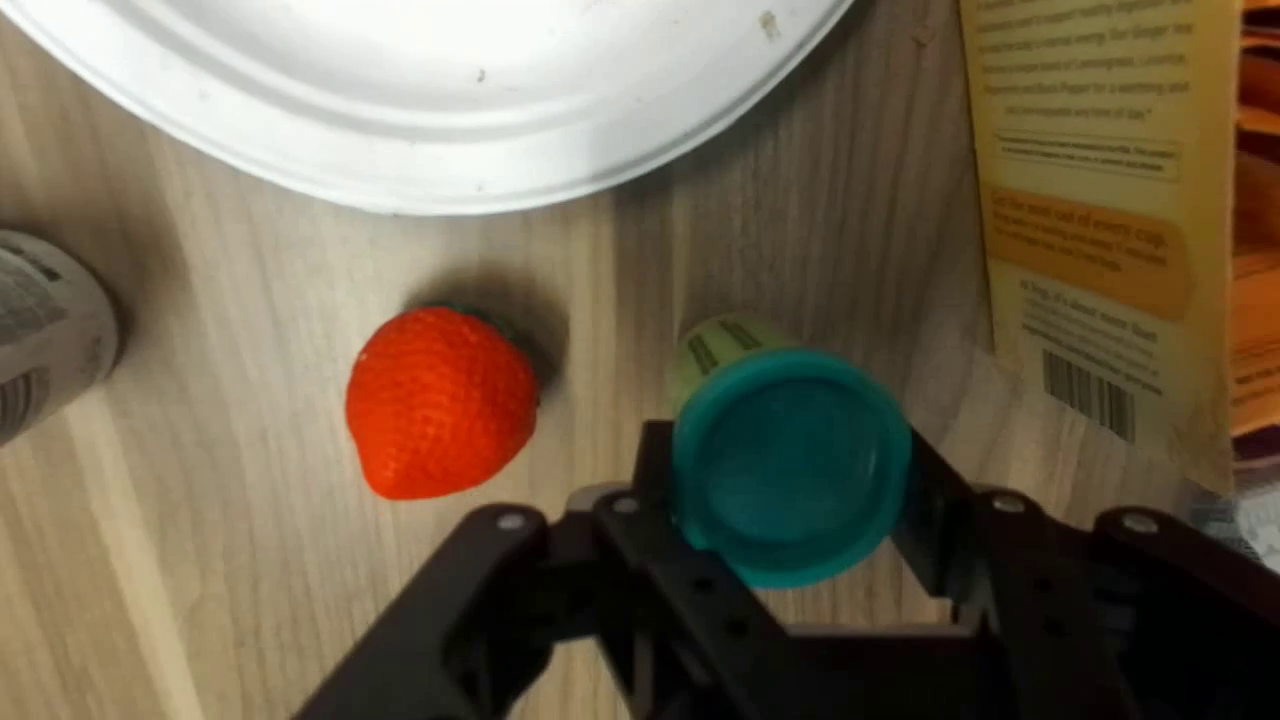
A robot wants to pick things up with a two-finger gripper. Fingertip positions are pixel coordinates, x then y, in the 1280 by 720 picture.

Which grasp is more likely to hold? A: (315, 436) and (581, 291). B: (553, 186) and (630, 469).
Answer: A

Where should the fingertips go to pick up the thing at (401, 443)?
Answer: [[323, 327], [577, 424]]

